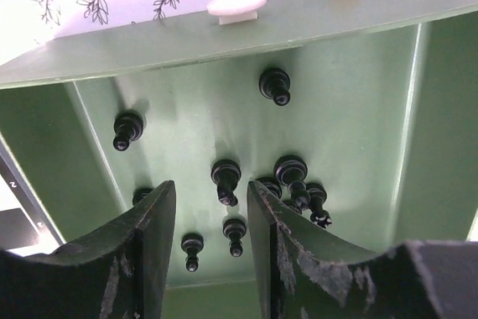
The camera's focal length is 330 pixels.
The Euclidean distance from the gripper fingertips to the black pawn @ <128, 126> is 6 centimetres.
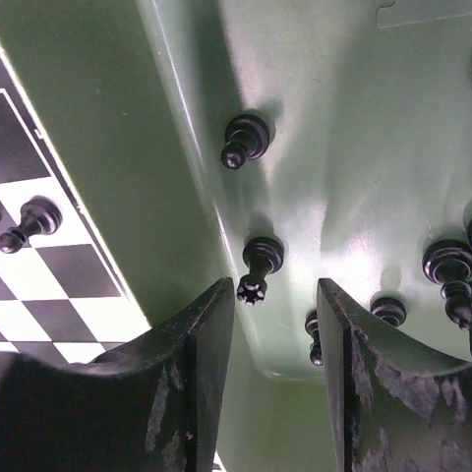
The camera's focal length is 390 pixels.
The Euclidean distance from the gripper fingertips to the black pawn @ <40, 216> is 10 centimetres.
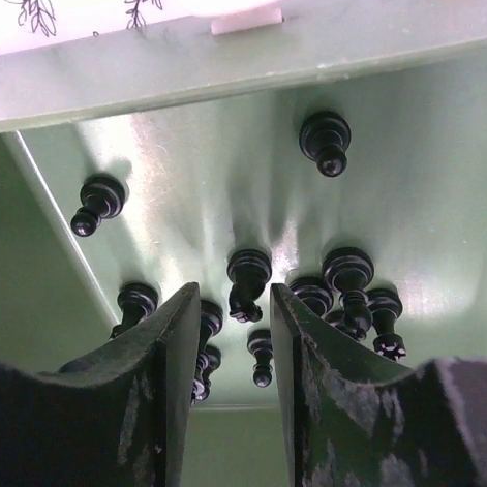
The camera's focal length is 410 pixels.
The Euclidean distance from the gripper fingertips to the black pawn @ <102, 192> is 6 centimetres.
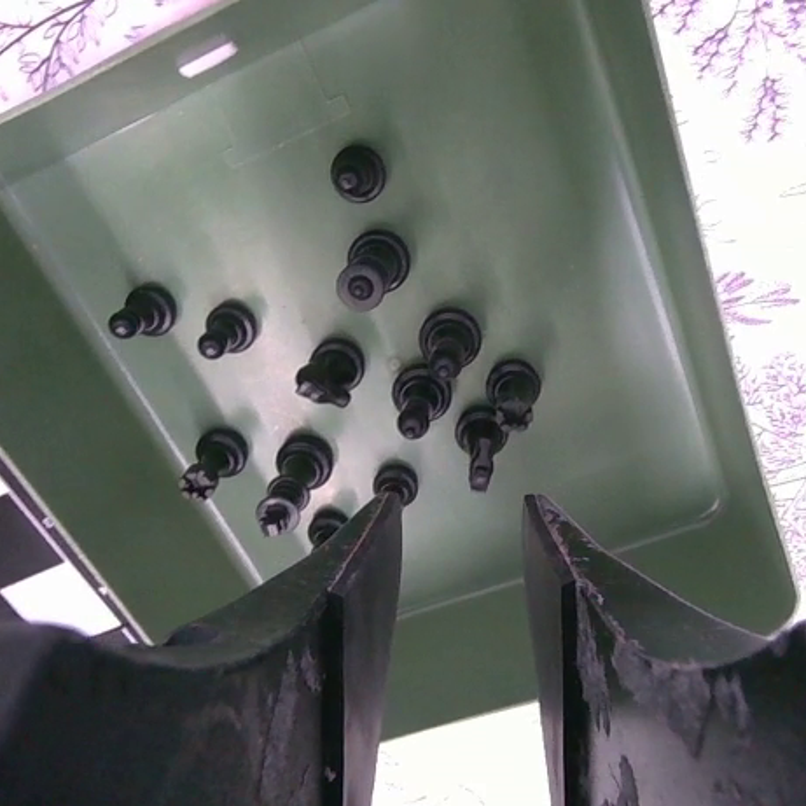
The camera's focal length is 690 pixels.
The Euclidean distance from the gripper fingertips to the black pawn @ <149, 313> is 12 centimetres.
